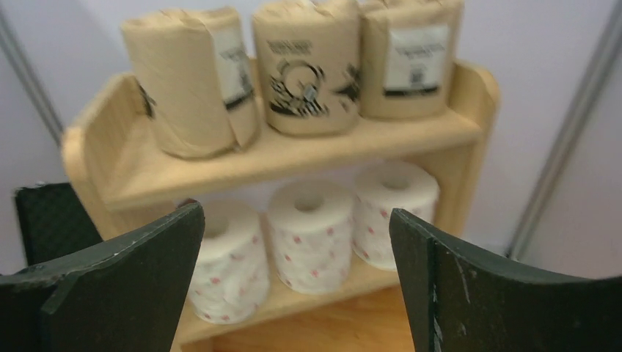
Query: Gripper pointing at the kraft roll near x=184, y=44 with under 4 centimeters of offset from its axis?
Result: nope
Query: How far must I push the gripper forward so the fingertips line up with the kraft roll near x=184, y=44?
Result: approximately 15.4 centimeters
